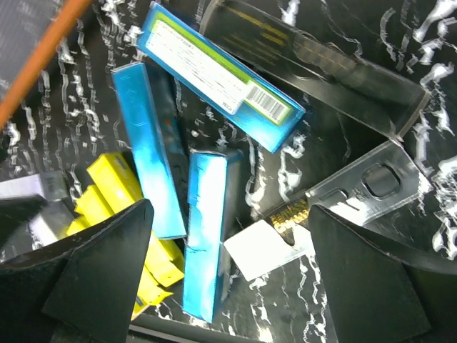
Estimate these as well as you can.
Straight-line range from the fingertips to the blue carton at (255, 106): 0.13 meters.
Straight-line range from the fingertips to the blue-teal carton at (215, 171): 0.12 meters.
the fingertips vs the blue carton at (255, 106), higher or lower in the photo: Lower.
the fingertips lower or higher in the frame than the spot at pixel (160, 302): Higher.
